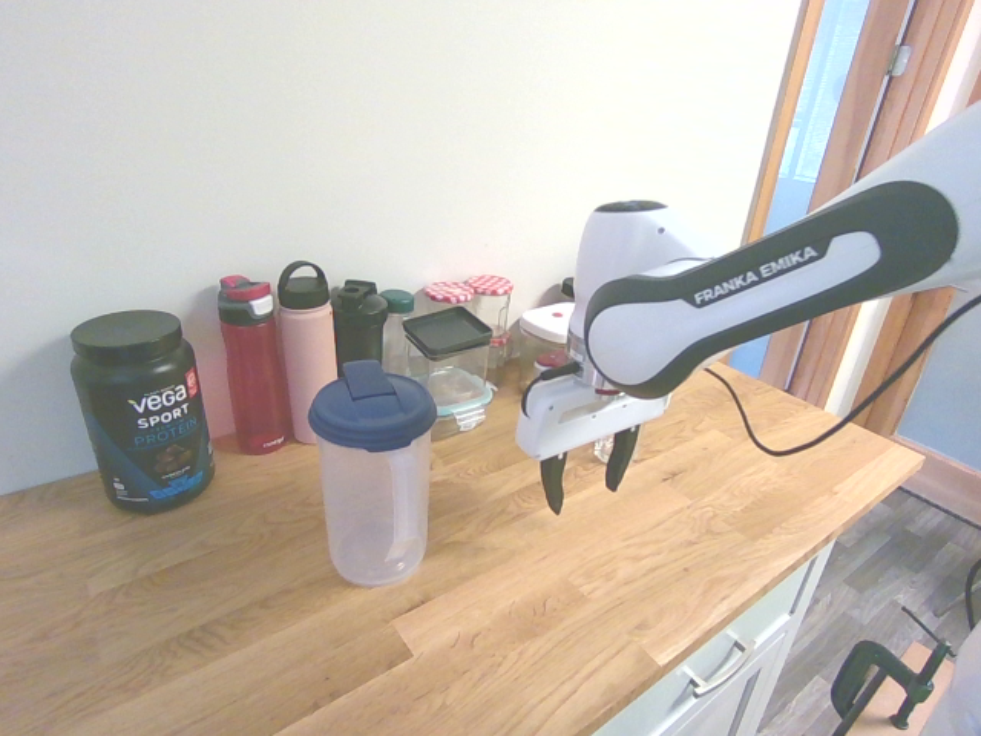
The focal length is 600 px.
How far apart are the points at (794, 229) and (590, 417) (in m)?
0.306
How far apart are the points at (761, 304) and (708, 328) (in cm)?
3.8
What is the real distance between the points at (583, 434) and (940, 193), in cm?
37.9
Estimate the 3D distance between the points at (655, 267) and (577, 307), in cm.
8.8
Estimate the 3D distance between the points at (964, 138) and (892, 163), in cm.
3.5
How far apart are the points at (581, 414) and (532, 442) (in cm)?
6.4
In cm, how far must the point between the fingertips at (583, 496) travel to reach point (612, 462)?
5.4
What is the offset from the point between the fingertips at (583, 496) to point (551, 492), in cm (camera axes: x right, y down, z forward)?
-4.2, -1.1, -3.6
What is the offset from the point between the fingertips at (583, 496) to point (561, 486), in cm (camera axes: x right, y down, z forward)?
-3.2, -2.1, -4.9
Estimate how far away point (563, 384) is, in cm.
60.8
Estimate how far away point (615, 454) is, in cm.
71.3
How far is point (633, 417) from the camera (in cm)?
67.2
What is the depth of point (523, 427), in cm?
61.1
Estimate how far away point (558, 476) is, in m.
0.657
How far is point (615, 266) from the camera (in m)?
0.543
